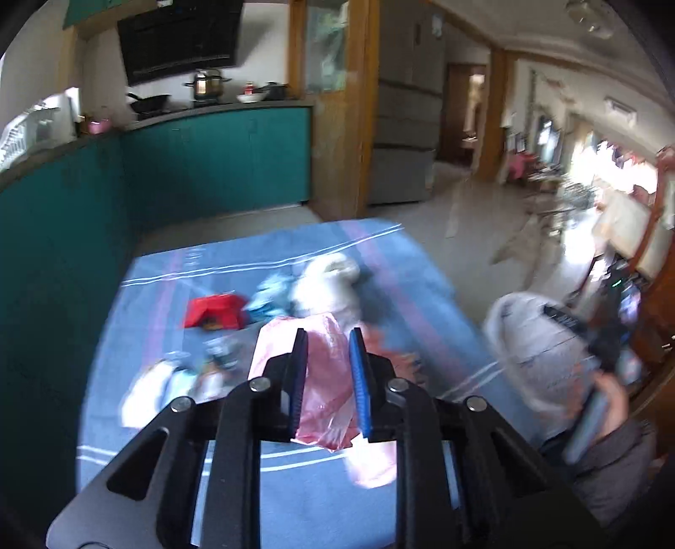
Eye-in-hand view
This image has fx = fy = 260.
Input: Estimate how far from the lens point (117, 262) is. Round it.
Output: 103 cm
Input: How far does the camera sit from the translucent pink plastic bag at pixel (323, 380)? Round it.
Output: 12 cm
Input: Please report the distance between the lens and point (222, 137). Round it.
Output: 137 cm
Input: Give an estimate of the distance between the translucent pink plastic bag at pixel (323, 380) and point (220, 407). Round it.
Output: 6 cm
